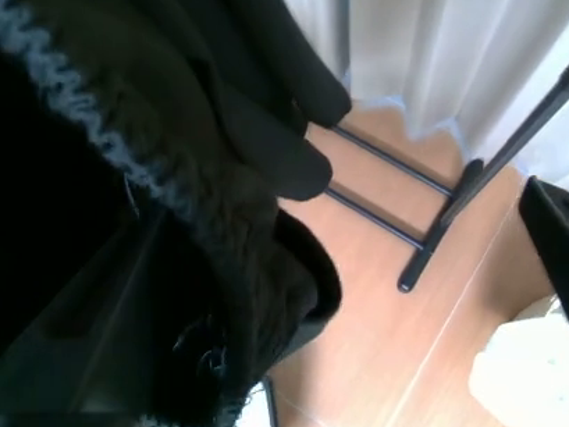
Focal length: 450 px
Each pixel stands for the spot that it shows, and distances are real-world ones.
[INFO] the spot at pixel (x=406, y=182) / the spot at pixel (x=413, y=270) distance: 9.6in
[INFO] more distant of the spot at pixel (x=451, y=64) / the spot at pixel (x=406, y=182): The spot at pixel (x=406, y=182)
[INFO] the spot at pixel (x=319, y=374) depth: 45.0in
